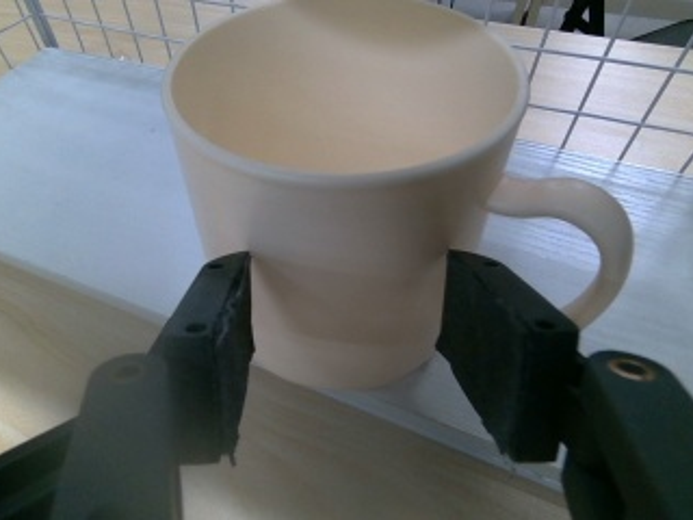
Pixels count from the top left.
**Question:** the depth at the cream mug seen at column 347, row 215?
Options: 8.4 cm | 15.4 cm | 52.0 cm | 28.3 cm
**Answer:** 8.4 cm

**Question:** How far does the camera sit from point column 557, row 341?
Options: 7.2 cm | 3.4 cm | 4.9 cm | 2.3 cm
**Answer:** 7.2 cm

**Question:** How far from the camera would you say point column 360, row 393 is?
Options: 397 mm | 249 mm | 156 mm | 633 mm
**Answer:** 156 mm

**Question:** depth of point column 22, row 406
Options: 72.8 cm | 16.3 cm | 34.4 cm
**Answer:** 16.3 cm

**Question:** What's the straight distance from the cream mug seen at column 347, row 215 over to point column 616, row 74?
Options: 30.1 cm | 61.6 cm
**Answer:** 30.1 cm

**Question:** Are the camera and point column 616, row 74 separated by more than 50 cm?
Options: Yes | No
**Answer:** No

